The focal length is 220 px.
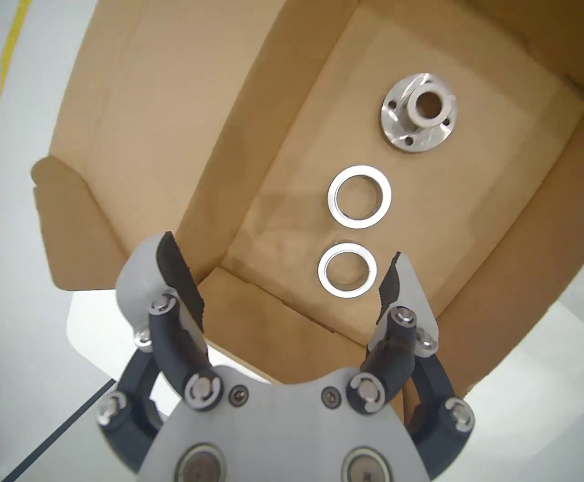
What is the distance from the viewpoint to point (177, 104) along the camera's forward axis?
15.2 cm

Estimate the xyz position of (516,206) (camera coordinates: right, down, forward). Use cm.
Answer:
(19.2, -3.1, 16.8)

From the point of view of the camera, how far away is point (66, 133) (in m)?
0.24

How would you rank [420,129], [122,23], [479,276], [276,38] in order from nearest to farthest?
1. [276,38]
2. [420,129]
3. [479,276]
4. [122,23]

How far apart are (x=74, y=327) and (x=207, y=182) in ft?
1.01

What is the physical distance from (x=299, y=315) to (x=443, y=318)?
0.429 ft

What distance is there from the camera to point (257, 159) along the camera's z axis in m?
0.17

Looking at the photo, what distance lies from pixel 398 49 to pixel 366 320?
22.7 centimetres

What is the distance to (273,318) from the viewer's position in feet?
0.62

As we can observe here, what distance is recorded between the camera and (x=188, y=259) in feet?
0.57

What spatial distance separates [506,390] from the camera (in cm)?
20.4

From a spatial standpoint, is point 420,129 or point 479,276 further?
point 479,276

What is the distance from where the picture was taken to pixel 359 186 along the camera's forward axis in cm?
18.4

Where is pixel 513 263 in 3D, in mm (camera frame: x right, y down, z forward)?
(177, 15, 157)

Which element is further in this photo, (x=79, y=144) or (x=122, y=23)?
(x=79, y=144)

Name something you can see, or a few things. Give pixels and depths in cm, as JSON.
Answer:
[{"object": "flanged metal hub", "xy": [416, 119], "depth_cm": 14.7}]

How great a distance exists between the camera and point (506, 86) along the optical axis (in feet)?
0.49

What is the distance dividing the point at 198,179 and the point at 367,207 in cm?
13.5
